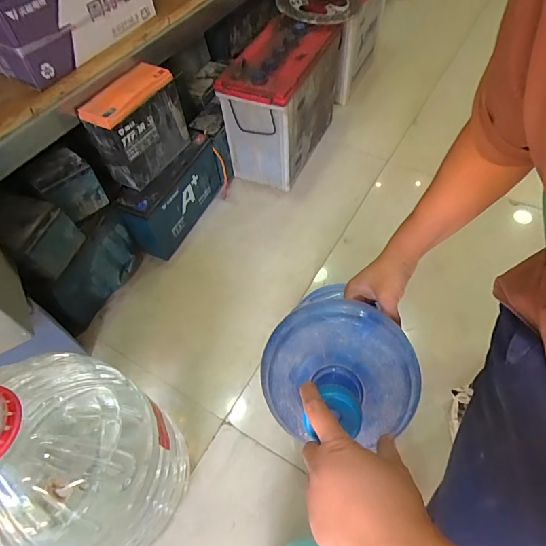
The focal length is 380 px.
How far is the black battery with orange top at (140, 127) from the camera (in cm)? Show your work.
Opposite edges: (93, 145), (176, 86)
True size ≈ 20.3 cm
Apparent size = √((176 - 93)² + (145 - 86)²) = 102 px
Depth = focal length · true size / apparent size = 380 · 20.3 / 102 = 75.6 cm
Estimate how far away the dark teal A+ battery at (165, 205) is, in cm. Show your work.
Opposite edges: (122, 220), (227, 147)
True size ≈ 29.8 cm
Apparent size = √((227 - 122)² + (220 - 147)²) = 128 px
Depth = focal length · true size / apparent size = 380 · 29.8 / 128 = 88.5 cm
